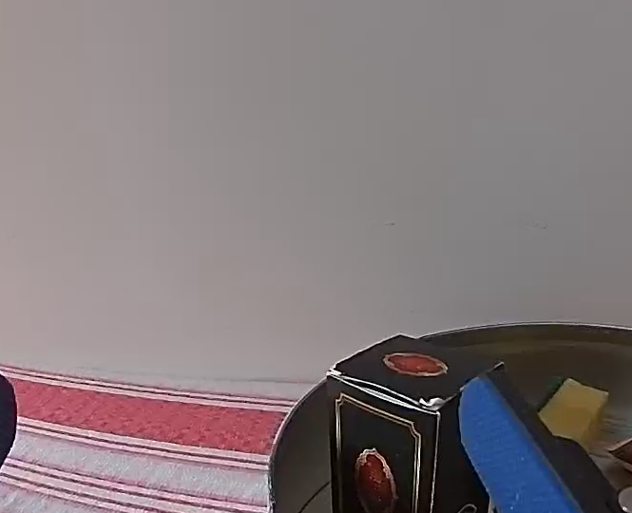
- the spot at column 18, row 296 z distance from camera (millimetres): 430
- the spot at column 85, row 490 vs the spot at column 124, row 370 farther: spot at column 124, row 370
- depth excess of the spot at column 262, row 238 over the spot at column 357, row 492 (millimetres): 175
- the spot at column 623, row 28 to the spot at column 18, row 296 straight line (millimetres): 496
